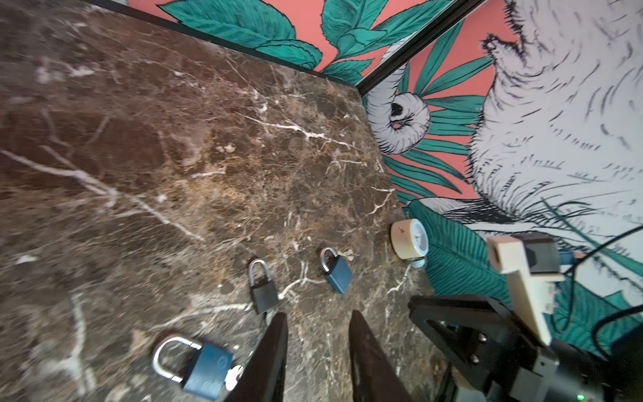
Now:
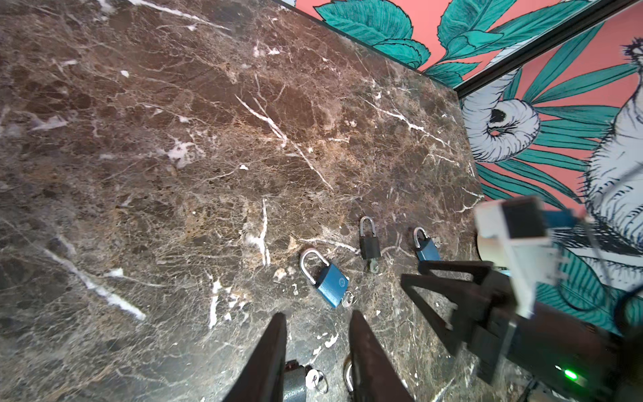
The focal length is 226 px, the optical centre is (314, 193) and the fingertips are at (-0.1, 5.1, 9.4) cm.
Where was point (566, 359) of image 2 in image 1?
out of view
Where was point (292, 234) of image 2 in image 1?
[136, 327]
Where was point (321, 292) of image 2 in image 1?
[190, 390]
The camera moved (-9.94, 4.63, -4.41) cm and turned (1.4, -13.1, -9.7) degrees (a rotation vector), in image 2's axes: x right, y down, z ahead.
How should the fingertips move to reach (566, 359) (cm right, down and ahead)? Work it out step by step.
In image 1: out of view, so can't triangulate
Estimated depth ~ 17.0 cm
Right of the camera ~ 19.0 cm
Down from the camera ~ 11.7 cm
From the fingertips = (right, down, depth) - fingertips = (19.0, 11.7, 17.0) - (-0.1, 5.1, 9.4) = (19.1, 6.6, 7.6) cm
If I closed now, would that point be between the fingertips? no
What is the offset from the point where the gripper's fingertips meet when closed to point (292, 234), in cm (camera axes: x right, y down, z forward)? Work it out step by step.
In image 1: (136, 327)
Lens distortion: small
Without the rotation = (136, 327) rotated by (-1.4, 13.1, 9.7) degrees = (190, 291)
Parallax in x = 190 - 292 = -102 px
Pixels from centre = 190 - 314 = -124 px
Depth = (focal length * move right - pixels from centre * move ahead) / parallax = (226 * (-9.94) - (-124) * (-4.41)) / (-102) = (-2246.44 - 546.84) / (-102) = -2793.28 / (-102) = 27.4 cm
Right of the camera ~ -2.8 cm
Down from the camera ~ 4.6 cm
From the fingertips = (right, down, depth) - fingertips = (-2.8, 4.6, 27.4) - (-0.1, 5.1, 9.4) = (-2.7, -0.5, 18.0) cm
If I closed now, would that point be between the fingertips? no
